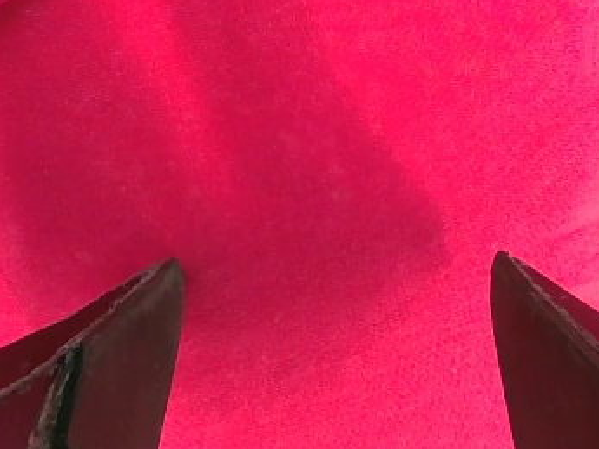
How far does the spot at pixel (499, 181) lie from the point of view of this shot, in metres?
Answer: Its depth is about 0.154 m.
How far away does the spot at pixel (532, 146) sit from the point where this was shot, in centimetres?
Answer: About 15.2 cm.
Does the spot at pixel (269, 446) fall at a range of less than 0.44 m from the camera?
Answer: yes
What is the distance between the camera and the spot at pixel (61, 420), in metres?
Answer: The spot at pixel (61, 420) sits about 0.088 m away.
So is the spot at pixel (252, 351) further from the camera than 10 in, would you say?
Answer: no
